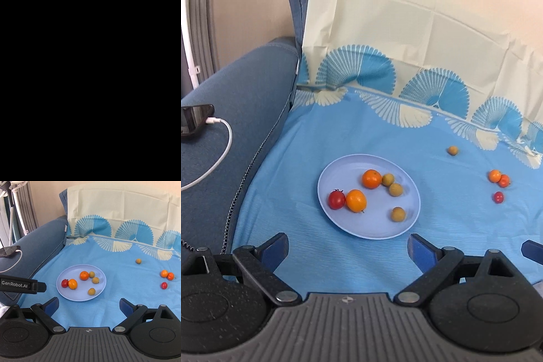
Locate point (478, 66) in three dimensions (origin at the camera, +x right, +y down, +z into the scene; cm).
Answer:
(41.5, -40.6, 56.6)

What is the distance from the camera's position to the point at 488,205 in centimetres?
44.7

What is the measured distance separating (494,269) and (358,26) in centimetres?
66.2

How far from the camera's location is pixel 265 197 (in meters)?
0.332

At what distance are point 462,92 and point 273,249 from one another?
75.6cm

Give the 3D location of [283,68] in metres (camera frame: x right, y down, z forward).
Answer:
(-0.205, -0.301, 0.466)

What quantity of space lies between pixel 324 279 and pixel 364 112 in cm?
45.1

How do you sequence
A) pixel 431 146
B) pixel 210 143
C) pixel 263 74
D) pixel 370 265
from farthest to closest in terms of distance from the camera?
pixel 431 146
pixel 263 74
pixel 370 265
pixel 210 143

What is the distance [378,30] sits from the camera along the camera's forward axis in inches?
20.00

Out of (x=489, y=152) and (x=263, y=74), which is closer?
(x=263, y=74)

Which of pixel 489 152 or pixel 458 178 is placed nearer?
pixel 458 178

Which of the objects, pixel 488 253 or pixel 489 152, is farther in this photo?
pixel 489 152

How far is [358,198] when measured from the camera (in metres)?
0.351

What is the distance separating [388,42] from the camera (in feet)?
1.745

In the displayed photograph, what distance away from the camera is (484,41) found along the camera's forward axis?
50.3cm

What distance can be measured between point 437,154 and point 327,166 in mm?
308

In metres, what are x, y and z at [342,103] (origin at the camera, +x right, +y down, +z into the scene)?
(-0.055, -0.231, 0.583)

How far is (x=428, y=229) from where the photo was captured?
0.372 m

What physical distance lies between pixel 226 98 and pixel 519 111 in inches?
37.23

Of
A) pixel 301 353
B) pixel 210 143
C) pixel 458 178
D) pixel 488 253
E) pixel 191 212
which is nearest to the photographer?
pixel 301 353

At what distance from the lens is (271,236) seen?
0.295m

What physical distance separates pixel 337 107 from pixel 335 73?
0.118 meters

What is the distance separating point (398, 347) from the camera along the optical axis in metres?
0.039
